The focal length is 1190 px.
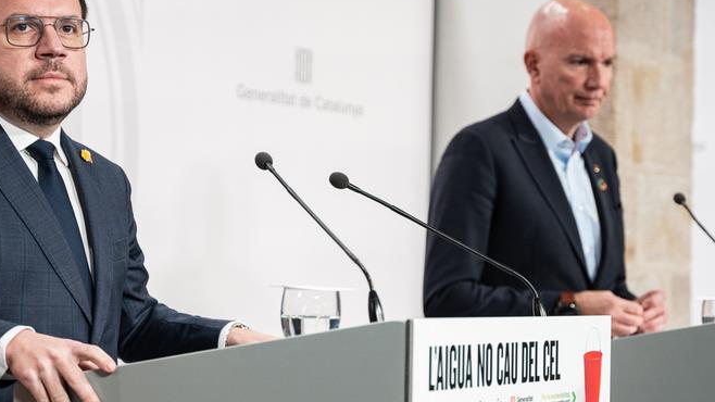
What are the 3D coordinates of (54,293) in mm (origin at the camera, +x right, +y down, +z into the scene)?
(-458, 141, 1792)

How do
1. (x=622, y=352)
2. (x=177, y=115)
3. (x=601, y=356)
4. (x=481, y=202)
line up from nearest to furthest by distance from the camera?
1. (x=601, y=356)
2. (x=622, y=352)
3. (x=481, y=202)
4. (x=177, y=115)

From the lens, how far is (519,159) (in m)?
2.98

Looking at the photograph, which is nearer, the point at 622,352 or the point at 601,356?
the point at 601,356

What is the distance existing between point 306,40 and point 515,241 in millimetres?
1438

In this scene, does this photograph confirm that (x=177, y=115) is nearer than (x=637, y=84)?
Yes

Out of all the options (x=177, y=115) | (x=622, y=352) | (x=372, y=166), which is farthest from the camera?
(x=372, y=166)

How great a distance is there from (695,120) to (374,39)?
1543 millimetres

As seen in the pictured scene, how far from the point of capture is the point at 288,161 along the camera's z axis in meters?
3.98

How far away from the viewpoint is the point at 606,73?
10.3 feet

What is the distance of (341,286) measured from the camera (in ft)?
13.8

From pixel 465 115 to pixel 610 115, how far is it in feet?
1.93

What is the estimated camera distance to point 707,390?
7.38 feet

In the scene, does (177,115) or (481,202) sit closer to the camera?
(481,202)

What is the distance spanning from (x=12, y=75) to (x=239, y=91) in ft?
6.29

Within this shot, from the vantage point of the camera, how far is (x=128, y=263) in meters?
2.11

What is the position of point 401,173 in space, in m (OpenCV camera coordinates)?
(0.17, -0.10, 4.47)

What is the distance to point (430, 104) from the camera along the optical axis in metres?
4.67

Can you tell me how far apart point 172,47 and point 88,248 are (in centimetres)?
180

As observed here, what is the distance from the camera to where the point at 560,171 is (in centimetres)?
309

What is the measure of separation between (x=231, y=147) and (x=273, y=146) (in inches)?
7.2

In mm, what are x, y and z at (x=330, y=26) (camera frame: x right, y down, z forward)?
(-93, -608, 4173)

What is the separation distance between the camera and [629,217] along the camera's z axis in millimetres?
4291
